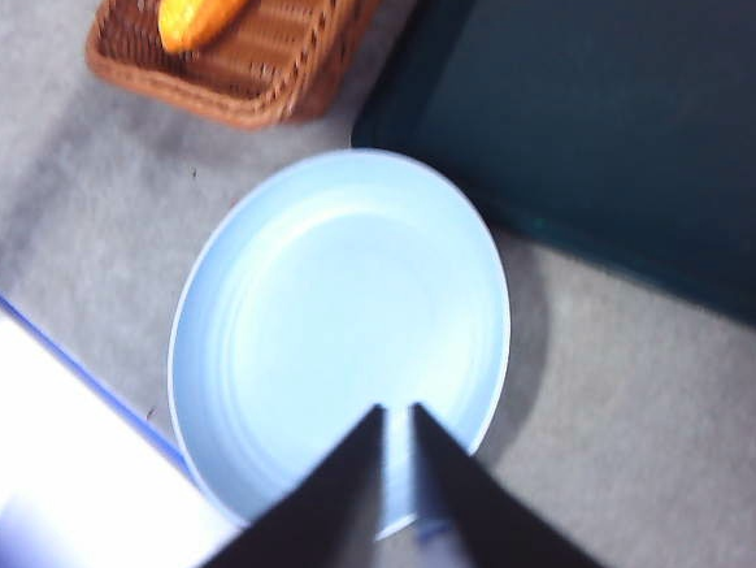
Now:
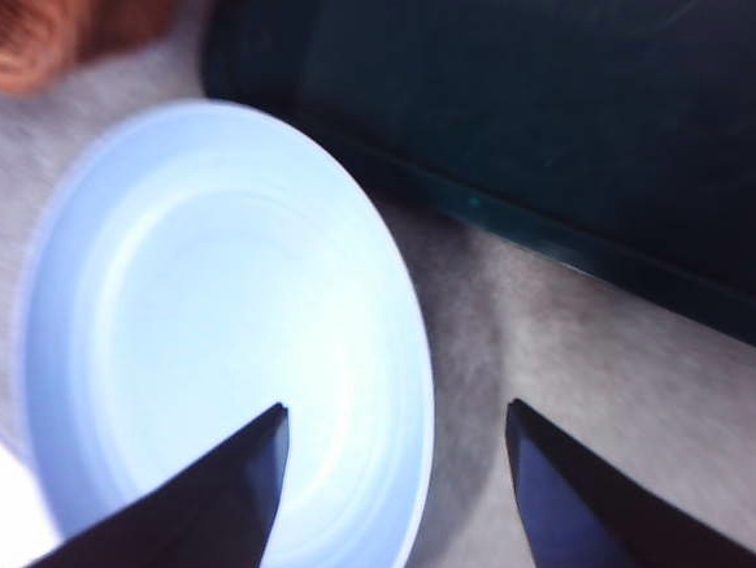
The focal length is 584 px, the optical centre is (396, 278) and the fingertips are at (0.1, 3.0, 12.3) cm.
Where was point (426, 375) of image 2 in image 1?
[504, 340]
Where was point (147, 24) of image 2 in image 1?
[320, 104]
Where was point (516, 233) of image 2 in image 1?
[565, 244]
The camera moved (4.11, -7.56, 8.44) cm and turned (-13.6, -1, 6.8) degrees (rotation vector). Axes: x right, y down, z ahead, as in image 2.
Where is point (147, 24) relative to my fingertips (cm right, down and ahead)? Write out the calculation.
Match in image 1: (320, 104)
Lens distortion: small
Without the rotation = (320, 104) rotated by (13.6, 1, -6.8) degrees = (292, -49)
Parallax in x = 292 - 147 = 145 px
Pixels from centre = 292 - 396 = -104 px
Depth = (focal length × move right - pixels from centre × move ahead) / parallax = (584 × 4.11 - (-104) × 8.44) / 145 = (2400.24 - (-877.76)) / 145 = 3278 / 145 = 22.6 cm
Right of the camera = (x - centre x) × depth / focal length = (147 - 396) × 22.6 / 584 = -9.6 cm
Down from the camera = (y - centre y) × depth / focal length = (24 - 278) × 22.6 / 584 = -9.8 cm
Offset = (right, down, depth) - fingertips = (-9.6, -9.8, 22.6) - (0.1, 3.0, 12.3) = (-9.7, -12.8, 10.3) cm
Would closing now pinch that exact spot? no
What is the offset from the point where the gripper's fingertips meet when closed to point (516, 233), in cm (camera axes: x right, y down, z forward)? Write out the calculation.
Match in image 1: (565, 244)
Lens distortion: small
Without the rotation = (565, 244) rotated by (13.6, 1, -6.8) degrees = (570, 78)
Parallax in y = 78 - 233 = -155 px
Pixels from centre = 78 - 278 = -200 px
Depth = (focal length × move down - pixels from centre × move ahead) / parallax = (584 × (-7.56) - (-200) × 8.44) / (-155) = (-4415.04 - (-1688)) / (-155) = -2727.04 / (-155) = 17.6 cm
Right of the camera = (x - centre x) × depth / focal length = (516 - 396) × 17.6 / 584 = 3.6 cm
Down from the camera = (y - centre y) × depth / focal length = (233 - 278) × 17.6 / 584 = -1.4 cm
Offset = (right, down, depth) - fingertips = (3.6, -1.4, 17.6) - (0.1, 3.0, 12.3) = (3.5, -4.4, 5.3) cm
Would closing now pinch that exact spot? no
